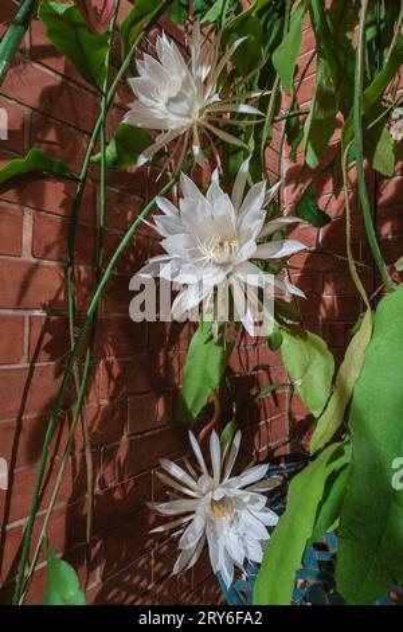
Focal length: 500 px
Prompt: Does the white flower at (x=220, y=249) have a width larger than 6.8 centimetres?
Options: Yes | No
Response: Yes

